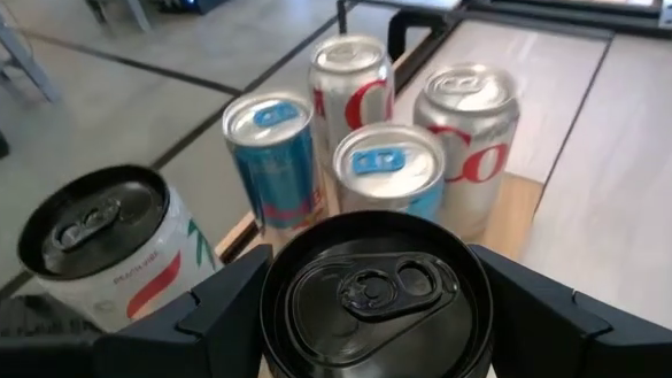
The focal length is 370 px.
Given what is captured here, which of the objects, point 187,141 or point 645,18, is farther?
point 187,141

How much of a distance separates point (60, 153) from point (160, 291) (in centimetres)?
215.0

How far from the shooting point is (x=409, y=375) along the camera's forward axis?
7.6 cm

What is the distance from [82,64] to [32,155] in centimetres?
100.8

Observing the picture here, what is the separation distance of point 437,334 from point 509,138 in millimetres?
180

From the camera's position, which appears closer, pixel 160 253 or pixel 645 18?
pixel 160 253

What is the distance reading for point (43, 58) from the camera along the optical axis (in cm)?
265.8

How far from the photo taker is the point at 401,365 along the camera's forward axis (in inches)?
3.05

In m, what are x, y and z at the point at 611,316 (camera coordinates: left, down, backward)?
(-0.048, 0.022, -0.064)

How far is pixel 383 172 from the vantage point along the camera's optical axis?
6.81 inches

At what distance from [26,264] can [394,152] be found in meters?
0.152

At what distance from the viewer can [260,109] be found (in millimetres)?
214

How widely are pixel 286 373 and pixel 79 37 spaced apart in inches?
142.80

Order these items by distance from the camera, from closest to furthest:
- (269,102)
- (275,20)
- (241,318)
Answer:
(241,318) → (269,102) → (275,20)

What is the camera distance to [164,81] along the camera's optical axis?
2.269 metres

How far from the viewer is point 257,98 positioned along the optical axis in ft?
0.718

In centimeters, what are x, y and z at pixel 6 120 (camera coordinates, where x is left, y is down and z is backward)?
(188.3, -39.3, -210.6)

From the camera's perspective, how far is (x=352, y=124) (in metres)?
0.280

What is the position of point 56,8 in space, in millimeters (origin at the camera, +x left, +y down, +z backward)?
(2445, -1578, -3253)

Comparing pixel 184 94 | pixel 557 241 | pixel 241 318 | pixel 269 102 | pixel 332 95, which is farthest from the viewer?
pixel 184 94

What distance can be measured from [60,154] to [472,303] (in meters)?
2.245

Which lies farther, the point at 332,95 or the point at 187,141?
the point at 187,141

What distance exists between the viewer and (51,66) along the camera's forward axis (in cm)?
257.7
